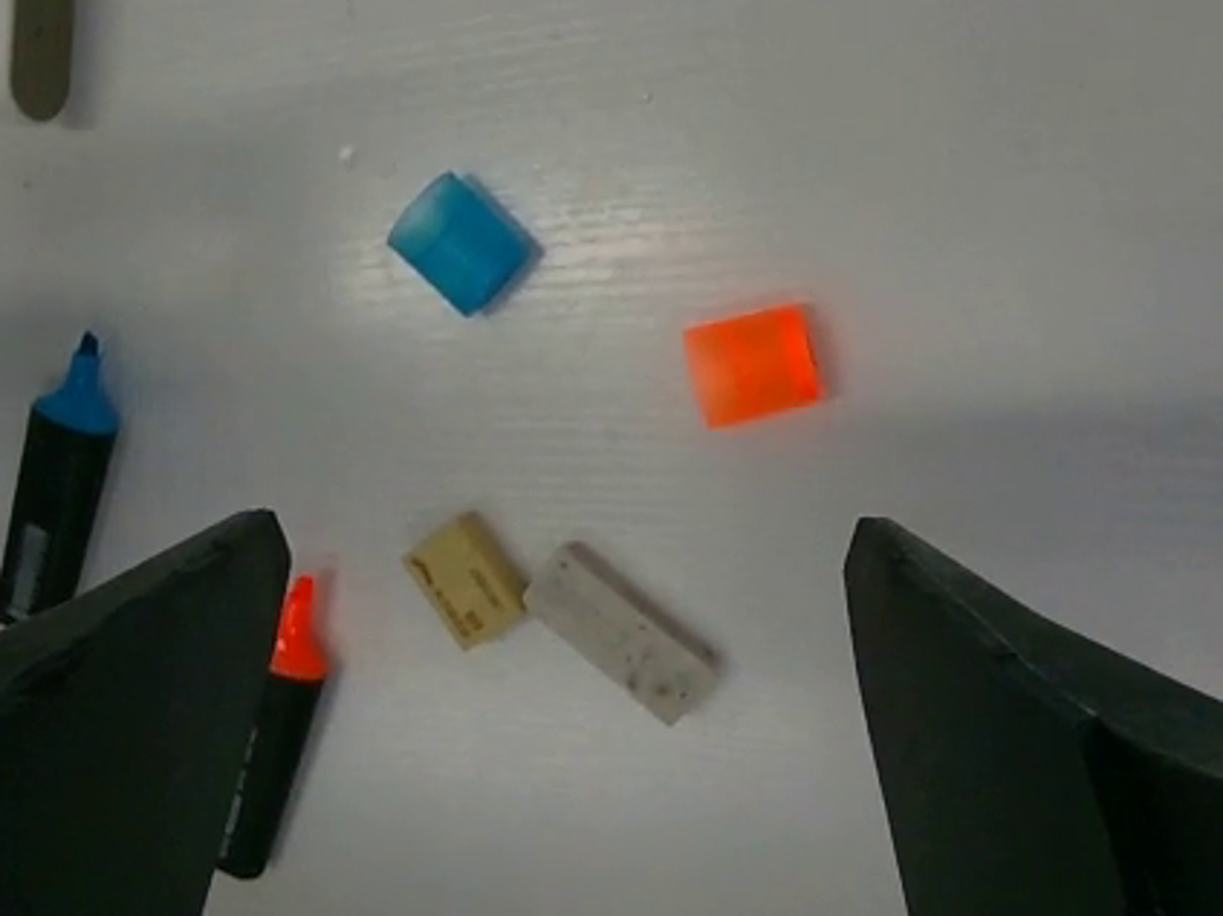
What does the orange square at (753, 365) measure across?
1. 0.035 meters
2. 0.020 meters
1. 0.035 meters
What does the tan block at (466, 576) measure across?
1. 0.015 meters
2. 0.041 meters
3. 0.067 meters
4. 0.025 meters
4. 0.025 meters
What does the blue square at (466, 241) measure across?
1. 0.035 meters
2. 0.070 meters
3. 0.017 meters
1. 0.035 meters
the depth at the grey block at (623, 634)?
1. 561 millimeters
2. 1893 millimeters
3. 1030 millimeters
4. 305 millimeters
4. 305 millimeters
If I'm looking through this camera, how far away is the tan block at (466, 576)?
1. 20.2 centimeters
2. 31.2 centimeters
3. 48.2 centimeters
2. 31.2 centimeters
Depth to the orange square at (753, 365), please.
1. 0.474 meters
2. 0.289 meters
2. 0.289 meters
